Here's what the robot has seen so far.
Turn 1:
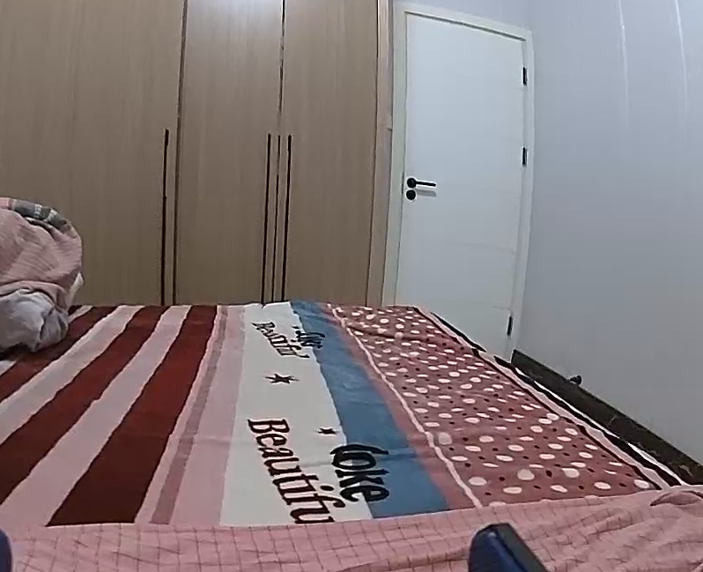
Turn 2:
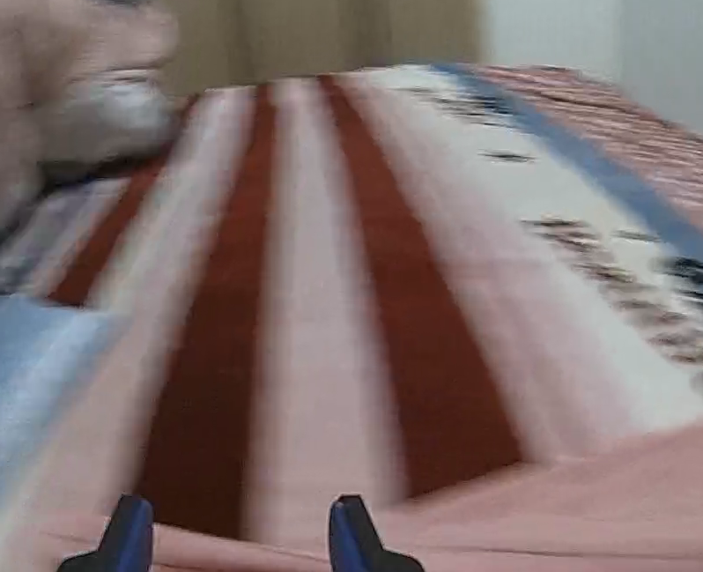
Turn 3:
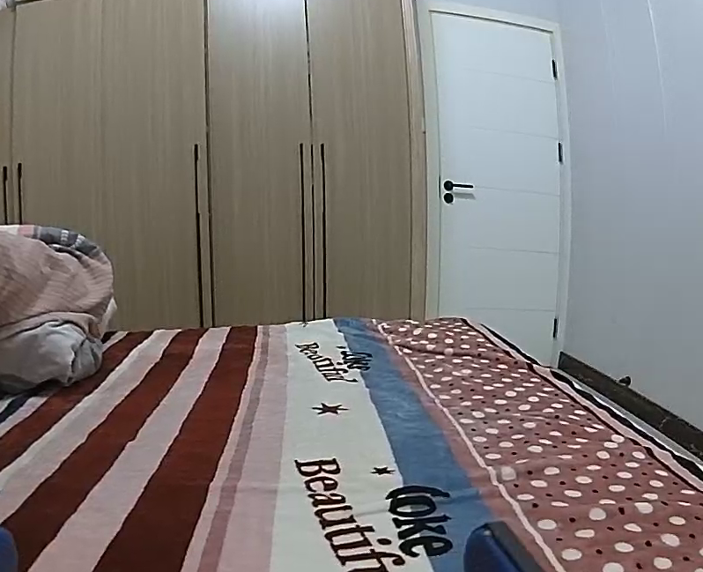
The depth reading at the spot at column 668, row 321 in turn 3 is 2.12 m.
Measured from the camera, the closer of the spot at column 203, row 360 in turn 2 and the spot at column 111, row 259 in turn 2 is the spot at column 203, row 360 in turn 2.
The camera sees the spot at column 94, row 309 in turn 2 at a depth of 0.40 m.
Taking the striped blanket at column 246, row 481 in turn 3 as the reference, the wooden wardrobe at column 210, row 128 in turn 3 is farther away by 1.52 m.
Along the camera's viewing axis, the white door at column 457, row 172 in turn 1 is 3.00 m out.
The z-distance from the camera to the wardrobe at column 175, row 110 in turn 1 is 2.08 m.
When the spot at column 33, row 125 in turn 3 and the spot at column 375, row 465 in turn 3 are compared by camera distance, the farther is the spot at column 33, row 125 in turn 3.
